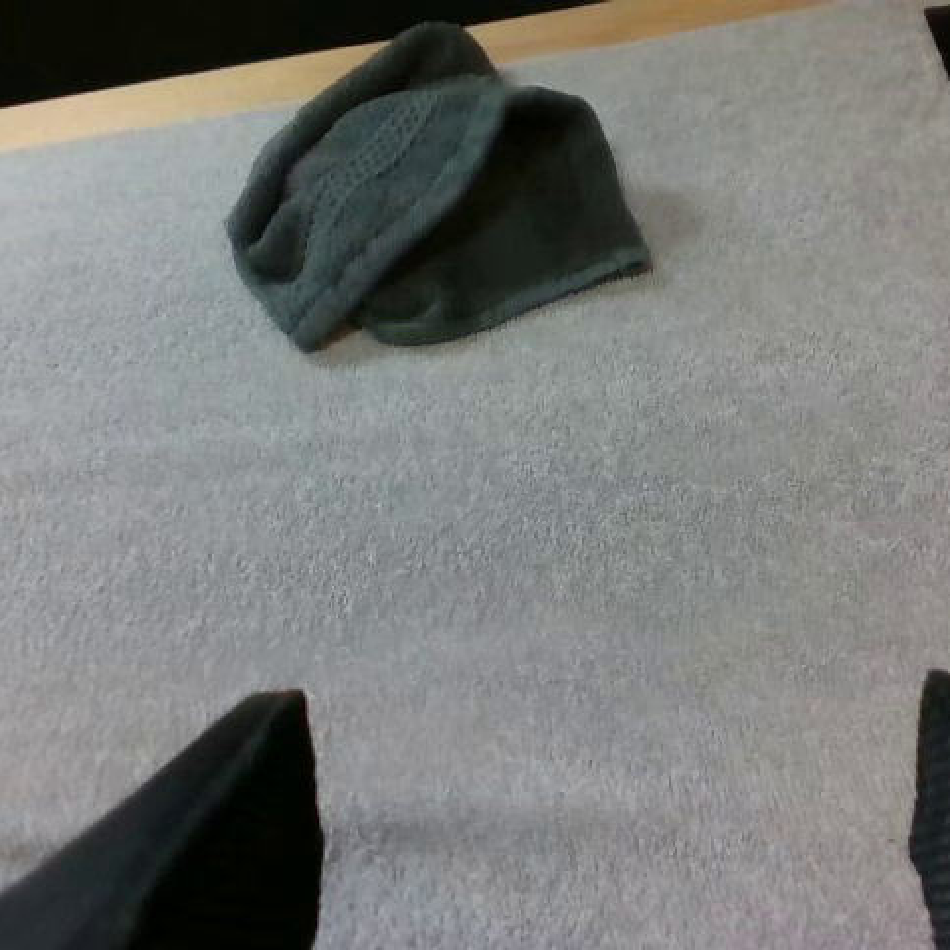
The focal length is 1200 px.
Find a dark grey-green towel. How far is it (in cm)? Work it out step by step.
Position in the image: (432, 198)
Edge pixels: (233, 257), (597, 123)
Apparent span = sqrt((597 - 233)**2 + (257 - 123)**2) = 388 px
Physical span ~ 17.5 cm
Distance from the camera = focal length * physical span / apparent span = 1200 * 17.5 / 388 = 54.1 cm
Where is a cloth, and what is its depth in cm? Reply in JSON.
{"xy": [608, 574], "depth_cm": 43.1}
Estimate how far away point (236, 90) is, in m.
0.654
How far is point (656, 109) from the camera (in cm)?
58.7
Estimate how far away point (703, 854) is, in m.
0.351
